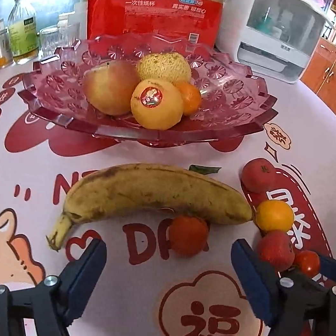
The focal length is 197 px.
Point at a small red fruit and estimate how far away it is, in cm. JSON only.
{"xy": [188, 236], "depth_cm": 12.8}
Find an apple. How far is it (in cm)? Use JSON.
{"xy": [110, 89], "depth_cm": 17.1}
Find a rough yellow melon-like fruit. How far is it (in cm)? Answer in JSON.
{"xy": [164, 66], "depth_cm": 19.9}
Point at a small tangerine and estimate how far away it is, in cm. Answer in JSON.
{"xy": [191, 97], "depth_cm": 20.2}
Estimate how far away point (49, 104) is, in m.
0.140
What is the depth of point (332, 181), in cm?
23.0
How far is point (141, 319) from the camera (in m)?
0.113
